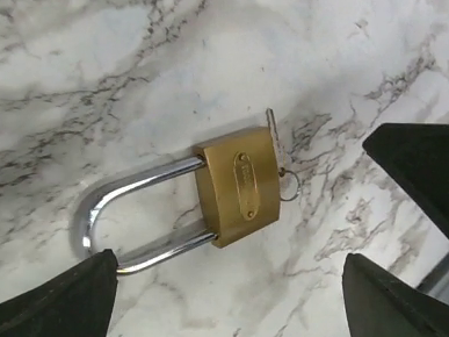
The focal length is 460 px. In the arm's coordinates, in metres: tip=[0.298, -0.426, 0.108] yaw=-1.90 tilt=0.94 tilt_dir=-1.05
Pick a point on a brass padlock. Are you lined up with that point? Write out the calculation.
Brass padlock: pixel (234, 166)
Going straight down, the gripper lands at: (107, 216)
Error right in the picture ≈ 0.064 m
Error up in the picture ≈ 0.019 m
Picture right, in the arm's axes = (cos(yaw), sin(yaw)) = (cos(-1.90), sin(-1.90)) = (-0.323, -0.946)
Picture up, in the arm's axes = (-sin(yaw), cos(yaw)) = (0.946, -0.323)
Move = error right × picture right + error up × picture up = 0.064 × (-0.323, -0.946) + 0.019 × (0.946, -0.323) = (-0.003, -0.067) m
Goal = tip + move = (0.298, -0.426) + (-0.003, -0.067) = (0.295, -0.493) m
Distance to move = √((-0.003)² + (-0.067)²) = 0.067 m
Lined up (within 0.02 m)? 0.067 ≥ 0.02, so no
